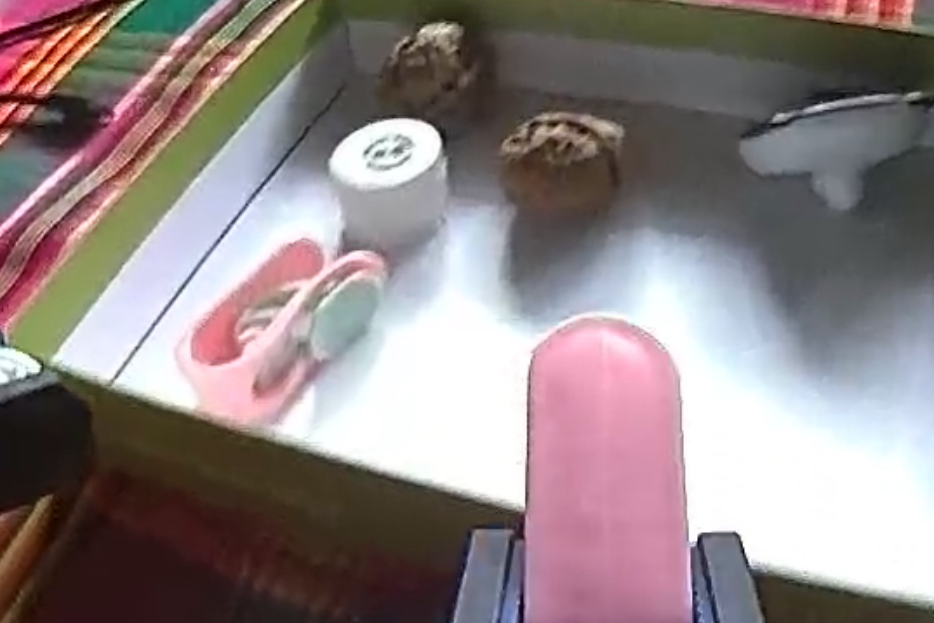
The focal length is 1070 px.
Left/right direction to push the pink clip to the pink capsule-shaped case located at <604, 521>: right.
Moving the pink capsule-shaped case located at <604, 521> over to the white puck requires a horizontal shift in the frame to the left.
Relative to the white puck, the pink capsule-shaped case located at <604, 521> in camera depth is closer.
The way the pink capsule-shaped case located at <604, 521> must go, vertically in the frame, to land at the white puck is up.
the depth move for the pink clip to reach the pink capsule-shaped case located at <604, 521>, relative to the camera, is closer
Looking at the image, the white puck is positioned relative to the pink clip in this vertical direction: up.
